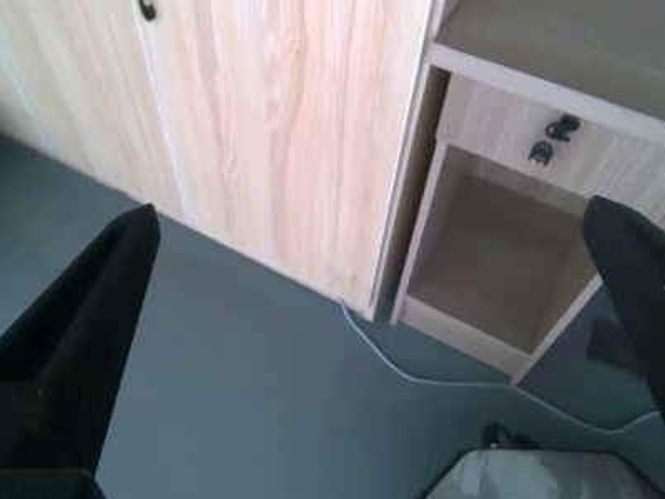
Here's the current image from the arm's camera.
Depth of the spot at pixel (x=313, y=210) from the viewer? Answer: 0.952 m
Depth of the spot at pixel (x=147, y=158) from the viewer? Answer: 1.078 m
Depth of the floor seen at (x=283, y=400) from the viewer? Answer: 1.075 m
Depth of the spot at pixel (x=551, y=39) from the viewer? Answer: 0.645 m
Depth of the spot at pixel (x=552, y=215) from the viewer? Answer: 1.248 m
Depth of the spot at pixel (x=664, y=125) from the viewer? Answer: 0.575 m
